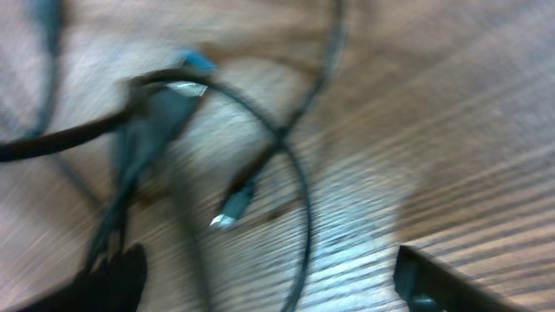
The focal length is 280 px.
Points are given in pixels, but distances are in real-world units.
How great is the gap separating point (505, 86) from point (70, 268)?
0.239 metres

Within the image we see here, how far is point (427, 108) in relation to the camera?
3.36 inches

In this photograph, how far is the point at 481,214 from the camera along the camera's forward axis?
92 millimetres

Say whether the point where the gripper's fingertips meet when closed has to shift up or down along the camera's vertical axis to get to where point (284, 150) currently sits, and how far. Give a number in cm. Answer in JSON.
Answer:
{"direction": "up", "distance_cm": 3.7}

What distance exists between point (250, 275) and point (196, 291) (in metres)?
0.038

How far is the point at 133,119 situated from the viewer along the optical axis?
0.394 ft

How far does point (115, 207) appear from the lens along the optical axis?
0.475 ft

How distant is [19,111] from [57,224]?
0.225 ft

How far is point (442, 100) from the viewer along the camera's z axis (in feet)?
0.274

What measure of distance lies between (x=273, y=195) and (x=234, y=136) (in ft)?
0.093

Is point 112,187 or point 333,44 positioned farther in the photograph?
point 112,187

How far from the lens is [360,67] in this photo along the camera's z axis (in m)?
0.087

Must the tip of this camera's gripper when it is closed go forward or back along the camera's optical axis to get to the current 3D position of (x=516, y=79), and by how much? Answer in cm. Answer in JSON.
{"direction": "back", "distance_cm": 1.8}

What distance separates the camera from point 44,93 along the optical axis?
0.131m

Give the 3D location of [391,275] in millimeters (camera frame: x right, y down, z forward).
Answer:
(46, 48, 111)

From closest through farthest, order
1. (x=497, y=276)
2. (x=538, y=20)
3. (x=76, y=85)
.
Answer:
1. (x=538, y=20)
2. (x=497, y=276)
3. (x=76, y=85)

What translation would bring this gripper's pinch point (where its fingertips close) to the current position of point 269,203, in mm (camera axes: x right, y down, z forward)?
(-2, -15, 21)

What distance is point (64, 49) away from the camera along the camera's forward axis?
0.119 meters

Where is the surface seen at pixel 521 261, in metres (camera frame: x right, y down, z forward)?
(0.083, 0.036, 0.094)

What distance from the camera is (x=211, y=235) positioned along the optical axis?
0.132 meters

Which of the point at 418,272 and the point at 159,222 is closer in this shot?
the point at 418,272

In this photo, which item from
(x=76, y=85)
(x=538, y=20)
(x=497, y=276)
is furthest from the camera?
(x=76, y=85)

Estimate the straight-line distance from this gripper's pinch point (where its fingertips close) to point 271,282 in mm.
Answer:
44

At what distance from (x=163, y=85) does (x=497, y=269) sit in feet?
0.456

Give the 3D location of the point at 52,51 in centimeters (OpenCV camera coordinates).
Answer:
(-9.6, -4.5, 12.1)

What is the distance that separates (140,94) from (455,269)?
0.139m

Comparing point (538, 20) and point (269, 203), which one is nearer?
point (538, 20)
